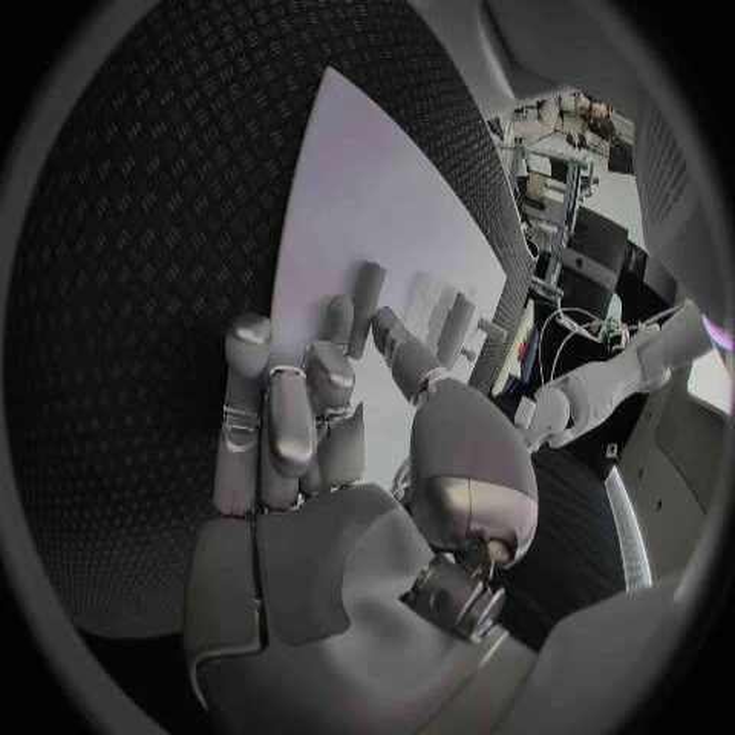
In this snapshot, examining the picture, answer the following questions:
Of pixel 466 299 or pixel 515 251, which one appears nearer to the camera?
pixel 466 299

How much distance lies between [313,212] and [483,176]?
20.4 cm

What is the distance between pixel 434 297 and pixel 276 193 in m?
0.150

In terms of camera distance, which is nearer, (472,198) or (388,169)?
(388,169)

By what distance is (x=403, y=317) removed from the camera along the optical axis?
0.545ft

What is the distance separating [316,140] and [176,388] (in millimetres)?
123

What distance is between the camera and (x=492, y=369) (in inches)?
20.45

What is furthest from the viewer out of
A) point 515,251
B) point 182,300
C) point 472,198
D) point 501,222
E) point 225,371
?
point 515,251

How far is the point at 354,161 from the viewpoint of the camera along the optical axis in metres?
0.091

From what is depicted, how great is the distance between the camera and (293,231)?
90 millimetres

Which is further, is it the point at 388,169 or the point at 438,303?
the point at 438,303

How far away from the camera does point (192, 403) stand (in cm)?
9.1

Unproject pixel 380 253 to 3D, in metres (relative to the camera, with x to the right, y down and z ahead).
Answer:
(0.012, -0.059, 0.127)

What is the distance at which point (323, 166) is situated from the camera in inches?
3.29

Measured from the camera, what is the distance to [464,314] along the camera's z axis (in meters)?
0.176

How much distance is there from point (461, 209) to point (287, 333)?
17.9 centimetres

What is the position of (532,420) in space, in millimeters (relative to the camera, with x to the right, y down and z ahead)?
(362, 92, 344)

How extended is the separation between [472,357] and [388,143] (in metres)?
0.231

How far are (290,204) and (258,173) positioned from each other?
0.065ft

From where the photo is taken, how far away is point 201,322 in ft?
0.266

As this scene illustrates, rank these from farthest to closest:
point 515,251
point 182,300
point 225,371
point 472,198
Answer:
point 515,251
point 472,198
point 225,371
point 182,300

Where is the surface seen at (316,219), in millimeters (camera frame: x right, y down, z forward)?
(-24, -61, 94)

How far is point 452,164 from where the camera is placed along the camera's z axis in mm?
134
